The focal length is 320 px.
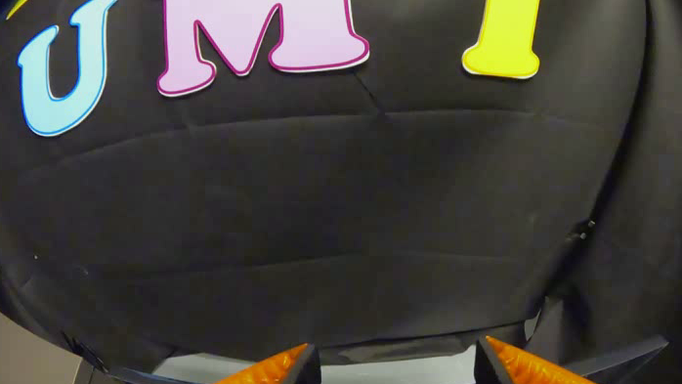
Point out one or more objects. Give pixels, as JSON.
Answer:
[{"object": "lid", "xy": [393, 370]}, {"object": "grey panel", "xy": [26, 370]}]

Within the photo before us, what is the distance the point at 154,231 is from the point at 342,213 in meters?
0.412

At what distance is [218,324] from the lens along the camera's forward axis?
75.6 centimetres

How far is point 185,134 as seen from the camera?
0.515m

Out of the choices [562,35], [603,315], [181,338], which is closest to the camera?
[562,35]

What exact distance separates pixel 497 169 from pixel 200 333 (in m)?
0.905

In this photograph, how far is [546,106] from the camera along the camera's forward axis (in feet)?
1.617

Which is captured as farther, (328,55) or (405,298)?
(405,298)

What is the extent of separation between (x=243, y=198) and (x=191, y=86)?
0.254m

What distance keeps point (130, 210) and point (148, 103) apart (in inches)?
10.31

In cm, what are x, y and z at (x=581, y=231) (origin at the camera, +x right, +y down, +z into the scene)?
(60.6, 10.2, 64.2)

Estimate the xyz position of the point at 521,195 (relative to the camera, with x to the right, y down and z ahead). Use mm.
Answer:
(371, 3, 590)

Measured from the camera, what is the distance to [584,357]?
0.591 metres

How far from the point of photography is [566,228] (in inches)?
25.01

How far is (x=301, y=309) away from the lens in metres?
0.729

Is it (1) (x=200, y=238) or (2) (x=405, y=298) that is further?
(2) (x=405, y=298)

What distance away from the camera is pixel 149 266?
2.125 feet

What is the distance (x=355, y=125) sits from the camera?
20.57 inches
